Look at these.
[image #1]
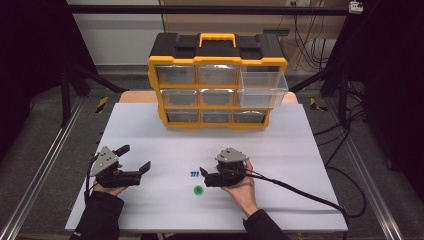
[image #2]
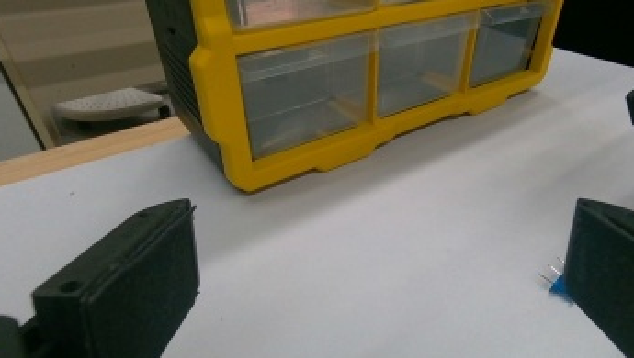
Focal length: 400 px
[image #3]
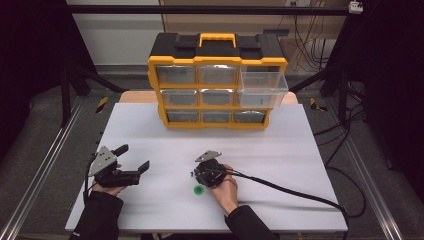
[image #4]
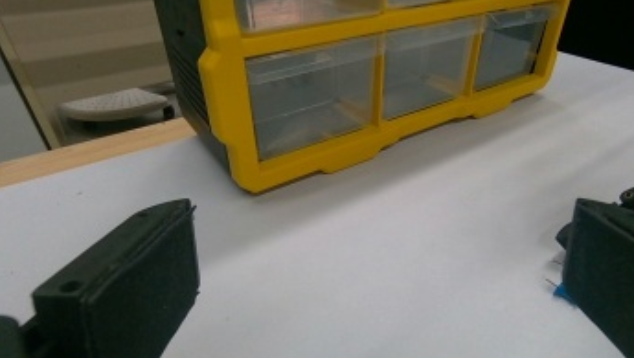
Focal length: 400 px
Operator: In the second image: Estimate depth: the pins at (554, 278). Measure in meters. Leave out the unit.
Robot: 0.231
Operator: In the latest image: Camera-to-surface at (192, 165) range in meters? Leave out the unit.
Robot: 0.359
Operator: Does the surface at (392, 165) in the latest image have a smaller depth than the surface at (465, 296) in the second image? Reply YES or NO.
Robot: NO
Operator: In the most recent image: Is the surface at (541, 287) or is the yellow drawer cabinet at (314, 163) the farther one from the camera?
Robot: yellow drawer cabinet at (314, 163)
